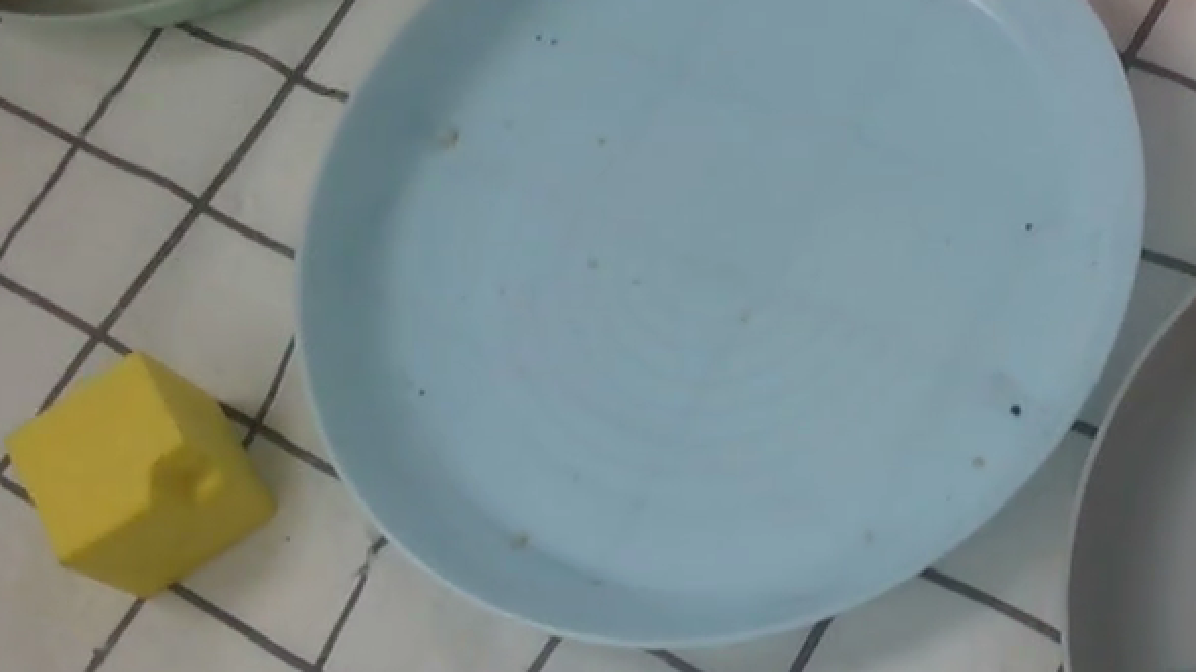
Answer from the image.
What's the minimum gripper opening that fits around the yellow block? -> Roughly 4.6 centimeters
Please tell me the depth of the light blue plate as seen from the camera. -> Roughly 41.2 centimeters
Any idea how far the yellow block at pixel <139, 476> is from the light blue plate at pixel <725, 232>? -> Roughly 13.7 centimeters
